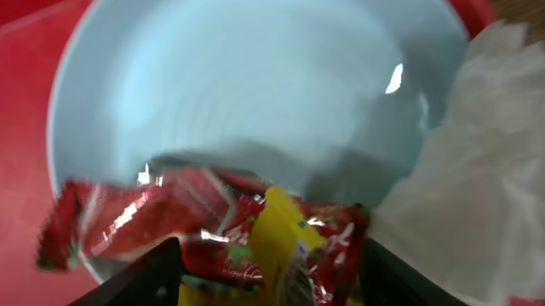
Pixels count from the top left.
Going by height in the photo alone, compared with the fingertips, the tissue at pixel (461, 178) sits higher.
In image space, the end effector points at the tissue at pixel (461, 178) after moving up.
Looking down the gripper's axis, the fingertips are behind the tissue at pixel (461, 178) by 1.1 cm.
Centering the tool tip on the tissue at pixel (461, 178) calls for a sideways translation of 6.6 cm to the right.
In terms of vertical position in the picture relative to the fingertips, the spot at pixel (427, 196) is further up.
